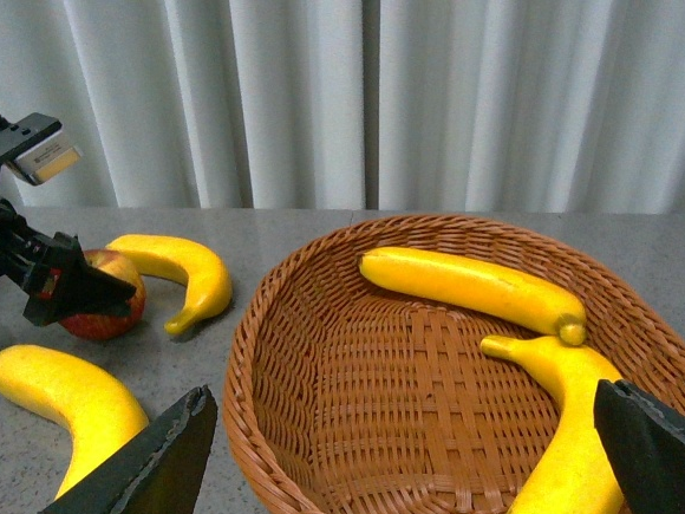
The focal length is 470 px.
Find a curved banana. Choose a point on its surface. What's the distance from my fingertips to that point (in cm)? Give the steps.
Where the fingertips would meet: pixel (389, 395), depth: about 10.0 cm
Curved banana: pixel (515, 295), depth: about 35.0 cm
Ahead = object depth - fingertip depth = 35.0 - 10.0 = 25.0 cm
Right of the fingertips: about 11.4 cm
Down from the fingertips: about -1.7 cm
Total distance = sqrt(ahead^2 + right^2 + down^2) = sqrt(25.0^2 + 11.4^2 + (-1.7)^2) = 27.5 cm
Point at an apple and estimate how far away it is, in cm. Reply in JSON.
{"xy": [85, 325], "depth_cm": 36.8}
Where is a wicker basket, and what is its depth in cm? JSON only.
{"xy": [387, 443], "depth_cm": 27.8}
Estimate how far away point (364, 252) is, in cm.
41.1
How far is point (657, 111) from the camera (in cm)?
58.4
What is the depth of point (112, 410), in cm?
26.9
